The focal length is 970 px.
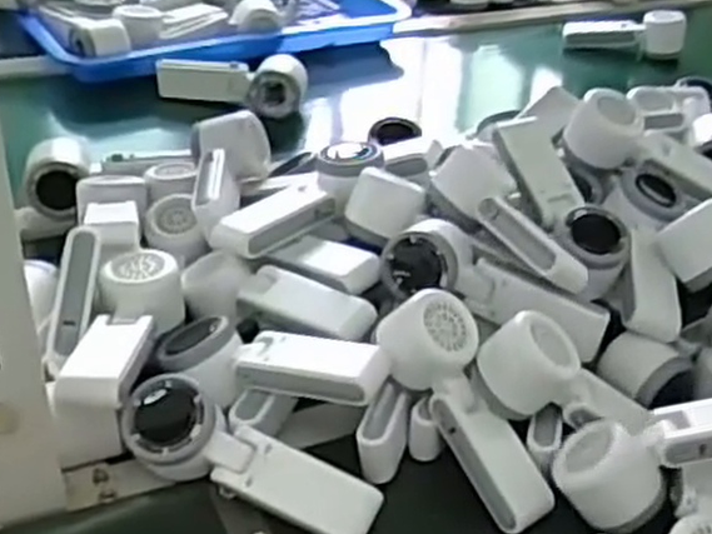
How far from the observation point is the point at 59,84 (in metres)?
1.150

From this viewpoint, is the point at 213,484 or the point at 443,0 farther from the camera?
the point at 443,0

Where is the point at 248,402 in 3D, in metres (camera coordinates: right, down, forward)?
(-0.072, 0.092, 0.661)

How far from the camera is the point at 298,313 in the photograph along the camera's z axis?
700 millimetres

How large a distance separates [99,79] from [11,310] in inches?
25.77

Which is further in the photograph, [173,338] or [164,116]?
[164,116]

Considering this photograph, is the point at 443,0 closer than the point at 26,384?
No

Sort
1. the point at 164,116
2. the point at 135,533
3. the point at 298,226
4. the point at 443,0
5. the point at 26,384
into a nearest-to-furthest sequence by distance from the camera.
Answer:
the point at 26,384, the point at 135,533, the point at 298,226, the point at 164,116, the point at 443,0

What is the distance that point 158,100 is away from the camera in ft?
3.747

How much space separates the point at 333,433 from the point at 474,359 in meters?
0.112

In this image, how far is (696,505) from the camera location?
595 mm

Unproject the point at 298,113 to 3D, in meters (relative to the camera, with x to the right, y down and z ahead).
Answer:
(-0.064, -0.173, 1.110)

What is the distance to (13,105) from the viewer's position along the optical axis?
1163mm

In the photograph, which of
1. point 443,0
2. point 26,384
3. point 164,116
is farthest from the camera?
point 443,0

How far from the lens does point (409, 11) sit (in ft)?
4.384

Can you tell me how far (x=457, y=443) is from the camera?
63.2cm

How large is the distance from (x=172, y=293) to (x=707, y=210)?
404mm

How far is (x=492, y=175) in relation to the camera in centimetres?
77.1

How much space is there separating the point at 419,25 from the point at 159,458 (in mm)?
909

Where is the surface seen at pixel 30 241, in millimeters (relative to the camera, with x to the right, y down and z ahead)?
(-292, -22, 900)

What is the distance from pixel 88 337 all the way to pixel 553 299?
1.055 ft

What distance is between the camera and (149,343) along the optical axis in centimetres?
68.6

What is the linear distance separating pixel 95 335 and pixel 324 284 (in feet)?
0.535
